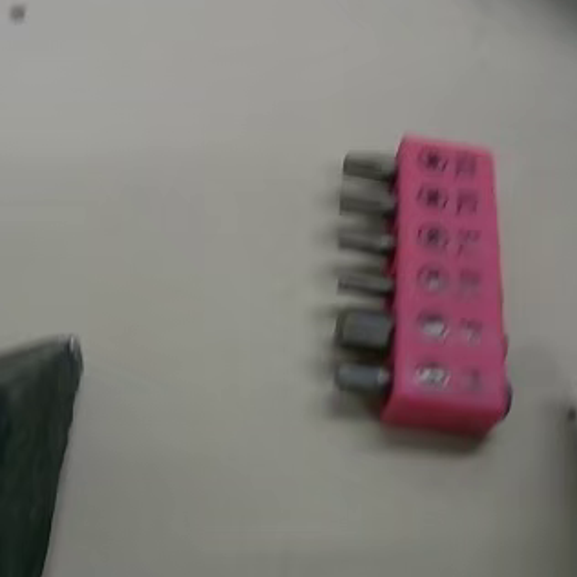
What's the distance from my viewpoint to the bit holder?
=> 5in
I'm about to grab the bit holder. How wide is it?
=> 1in
